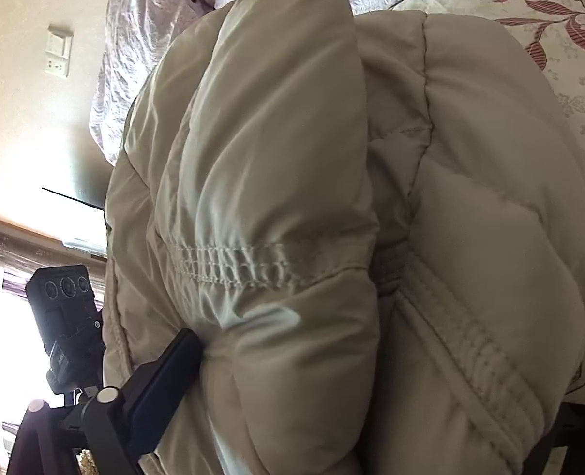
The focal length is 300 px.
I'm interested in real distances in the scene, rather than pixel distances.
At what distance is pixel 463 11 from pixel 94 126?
0.89 metres

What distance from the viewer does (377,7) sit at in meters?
0.21

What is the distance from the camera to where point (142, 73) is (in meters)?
0.41

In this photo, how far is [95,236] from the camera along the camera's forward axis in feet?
8.52

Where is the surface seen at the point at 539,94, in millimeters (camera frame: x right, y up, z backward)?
(71, 43, -57)

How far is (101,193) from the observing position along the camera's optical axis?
1.07 metres

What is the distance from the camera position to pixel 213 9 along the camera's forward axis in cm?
32.0

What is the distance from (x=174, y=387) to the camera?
0.09 meters

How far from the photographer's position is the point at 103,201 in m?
1.07

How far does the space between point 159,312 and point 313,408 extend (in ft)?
0.27

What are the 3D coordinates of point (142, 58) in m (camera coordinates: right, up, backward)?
(-0.249, 0.288, -0.374)

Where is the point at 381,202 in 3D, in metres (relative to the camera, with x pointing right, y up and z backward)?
(0.024, 0.010, -0.078)

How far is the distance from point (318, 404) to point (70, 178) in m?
1.36

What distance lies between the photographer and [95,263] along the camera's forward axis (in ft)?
9.58

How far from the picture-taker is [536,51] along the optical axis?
0.09 metres

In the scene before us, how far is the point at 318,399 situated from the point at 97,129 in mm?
910
